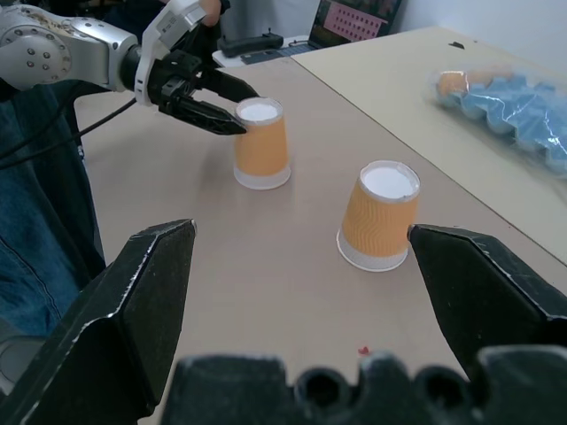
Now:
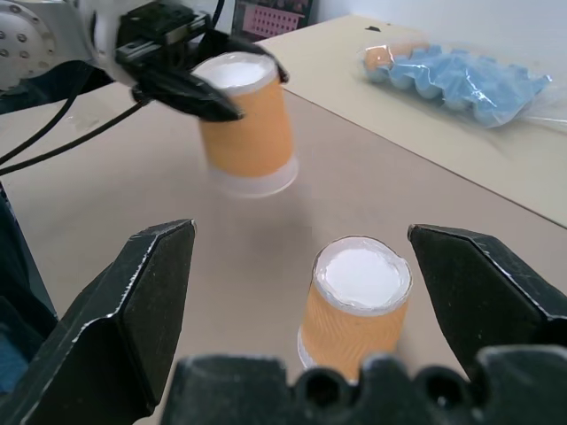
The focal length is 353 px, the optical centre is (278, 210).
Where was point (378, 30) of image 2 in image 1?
[462, 47]
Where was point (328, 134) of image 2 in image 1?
[384, 157]
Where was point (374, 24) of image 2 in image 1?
[459, 40]
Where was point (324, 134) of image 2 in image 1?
[380, 156]
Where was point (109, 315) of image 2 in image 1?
on the gripper
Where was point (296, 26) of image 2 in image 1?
[377, 31]
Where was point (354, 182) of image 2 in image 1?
hidden
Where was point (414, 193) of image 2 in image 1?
hidden
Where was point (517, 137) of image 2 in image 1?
out of view
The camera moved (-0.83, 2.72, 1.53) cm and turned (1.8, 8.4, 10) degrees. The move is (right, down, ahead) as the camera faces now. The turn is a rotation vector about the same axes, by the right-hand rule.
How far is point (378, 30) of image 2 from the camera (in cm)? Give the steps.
Match in image 1: (462, 47)
Lens distortion: small
Without the rotation = (462, 47) rotated by (-1.8, -8.4, -10) degrees = (371, 46)
Disparity in y = 46 - 30 = 16 px
Pixels from centre = 46 - 210 = -164 px
Depth = (focal length * move down - pixels from centre * move ahead) / disparity = (353 * 2.72 - (-164) * 1.53) / 16 = (960.16 - (-250.92)) / 16 = 1211.08 / 16 = 75.7 cm
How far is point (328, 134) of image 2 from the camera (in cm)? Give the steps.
Match in image 1: (384, 157)
Lens distortion: small
Without the rotation = (384, 157) rotated by (-1.8, -8.4, -10) degrees = (320, 157)
Disparity in y = 157 - 134 = 23 px
Pixels from centre = 157 - 210 = -53 px
Depth = (focal length * move down - pixels from centre * move ahead) / disparity = (353 * 2.72 - (-53) * 1.53) / 23 = (960.16 - (-81.09)) / 23 = 1041.25 / 23 = 45.3 cm
